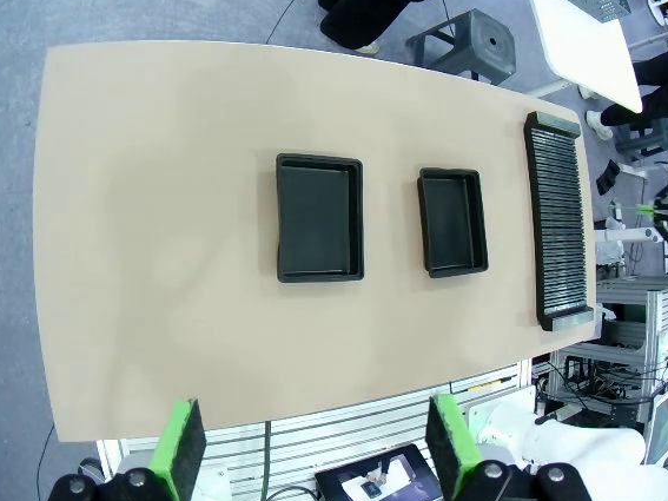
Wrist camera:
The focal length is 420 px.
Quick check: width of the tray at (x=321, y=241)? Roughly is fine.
~13 centimetres
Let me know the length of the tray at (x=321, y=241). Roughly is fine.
~19 centimetres
